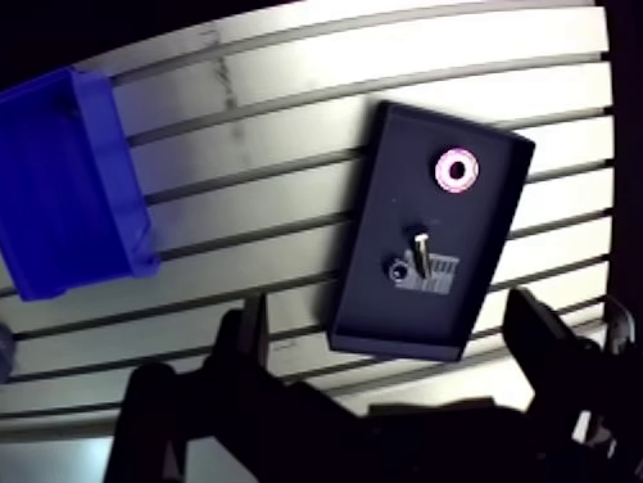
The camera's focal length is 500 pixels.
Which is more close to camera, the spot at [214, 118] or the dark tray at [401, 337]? That's the spot at [214, 118].
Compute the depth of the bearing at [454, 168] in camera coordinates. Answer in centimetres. I'd say 38.3 centimetres.
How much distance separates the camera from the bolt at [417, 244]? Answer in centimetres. Close to 39.8 centimetres.
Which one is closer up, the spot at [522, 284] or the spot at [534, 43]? Pretty sure it's the spot at [534, 43].
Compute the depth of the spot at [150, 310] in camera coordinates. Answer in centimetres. 42.5 centimetres, roughly.
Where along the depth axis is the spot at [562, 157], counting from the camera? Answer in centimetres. Depth: 39.6 centimetres.
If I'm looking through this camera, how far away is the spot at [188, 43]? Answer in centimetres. Roughly 33.3 centimetres.
